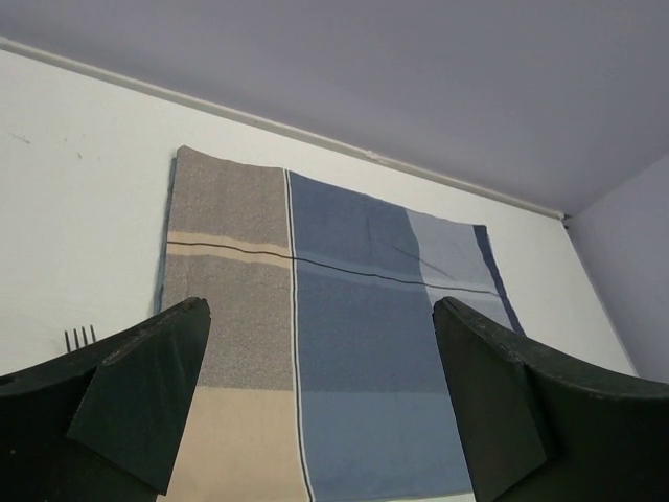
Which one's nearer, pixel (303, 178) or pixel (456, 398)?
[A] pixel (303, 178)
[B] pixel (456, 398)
[B]

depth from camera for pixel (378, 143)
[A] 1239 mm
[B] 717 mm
[B]

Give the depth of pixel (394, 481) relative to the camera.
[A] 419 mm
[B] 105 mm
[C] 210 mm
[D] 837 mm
[A]

